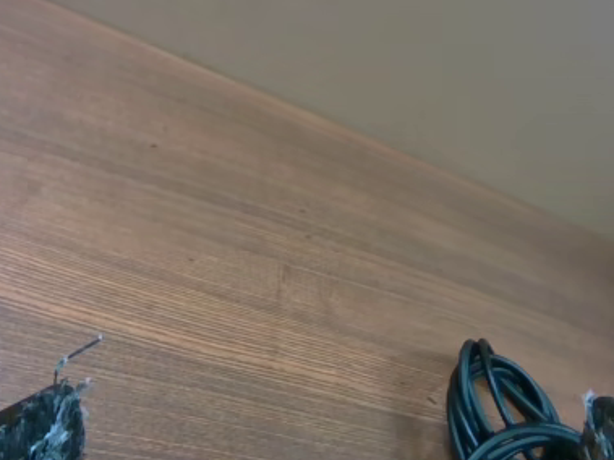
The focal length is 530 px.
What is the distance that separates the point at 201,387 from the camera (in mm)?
275

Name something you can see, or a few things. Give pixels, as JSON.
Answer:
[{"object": "cables", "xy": [493, 425]}]

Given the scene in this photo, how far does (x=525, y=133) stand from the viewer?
2.079 ft

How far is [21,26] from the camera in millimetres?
480

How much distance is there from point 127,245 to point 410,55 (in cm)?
39.4

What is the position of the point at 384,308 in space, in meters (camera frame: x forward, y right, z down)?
(0.390, 0.059, 0.059)

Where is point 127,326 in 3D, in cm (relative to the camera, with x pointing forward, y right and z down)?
(28.5, -9.5, 5.1)

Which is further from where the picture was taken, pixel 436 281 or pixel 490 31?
pixel 490 31

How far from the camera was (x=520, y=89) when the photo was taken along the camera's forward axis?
0.602 meters

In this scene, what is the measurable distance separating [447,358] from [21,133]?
1.105 ft

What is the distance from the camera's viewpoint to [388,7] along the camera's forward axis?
0.549 metres

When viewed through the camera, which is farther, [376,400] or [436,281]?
[436,281]

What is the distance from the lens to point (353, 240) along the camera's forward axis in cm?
44.3

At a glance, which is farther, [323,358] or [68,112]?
[68,112]

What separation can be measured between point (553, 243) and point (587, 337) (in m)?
0.170

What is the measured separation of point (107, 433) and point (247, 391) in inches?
2.89

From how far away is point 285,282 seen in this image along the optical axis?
0.365 metres

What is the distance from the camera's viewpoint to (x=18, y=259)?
289mm
